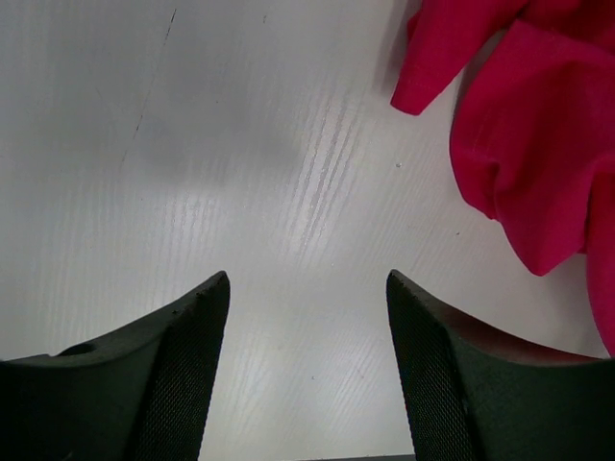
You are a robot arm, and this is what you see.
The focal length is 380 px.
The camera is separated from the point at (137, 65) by 15 cm.
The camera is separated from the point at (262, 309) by 23 cm.
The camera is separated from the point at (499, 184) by 21 cm.
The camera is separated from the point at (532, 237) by 21 cm.
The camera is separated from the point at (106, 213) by 18 cm.
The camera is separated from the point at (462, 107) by 19 cm.
